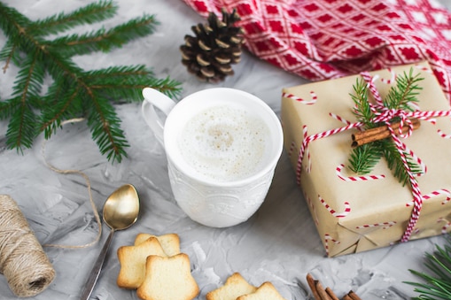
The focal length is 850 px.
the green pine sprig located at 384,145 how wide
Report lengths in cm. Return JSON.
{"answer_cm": 5.8}
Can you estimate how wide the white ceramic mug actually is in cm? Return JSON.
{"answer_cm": 8.8}
